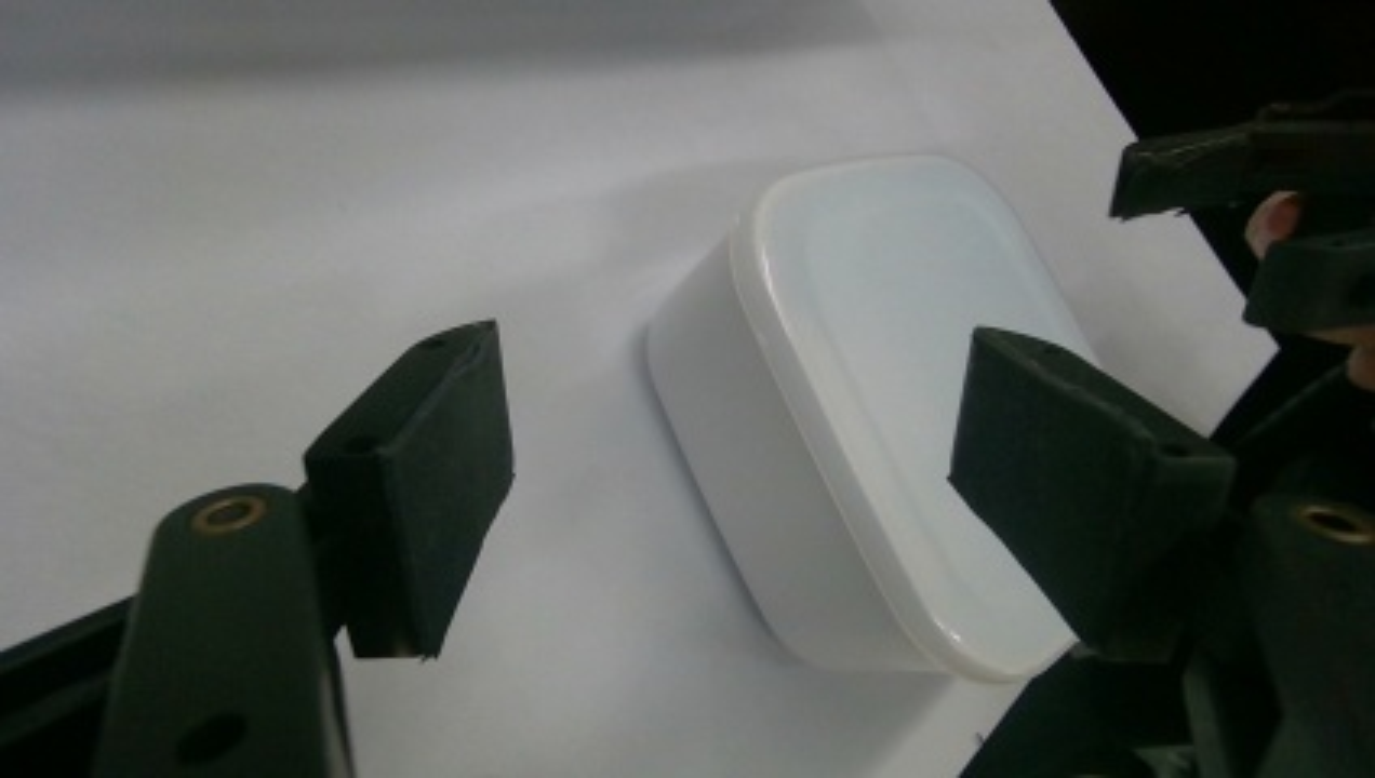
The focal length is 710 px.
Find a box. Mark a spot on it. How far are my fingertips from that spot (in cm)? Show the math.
Where the fingertips would meet: pixel (718, 358), depth ≈ 10.8 cm
Box: pixel (877, 403), depth ≈ 14.9 cm
Ahead = object depth - fingertip depth = 14.9 - 10.8 = 4.1 cm
Right of the fingertips ≈ 3.5 cm
Down from the fingertips ≈ 0.8 cm
Total distance = sqrt(ahead^2 + right^2 + down^2) = sqrt(4.1^2 + 3.5^2 + 0.8^2) = 5.4 cm
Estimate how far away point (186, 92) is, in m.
0.16
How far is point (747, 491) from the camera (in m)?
0.17
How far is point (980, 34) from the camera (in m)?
0.40
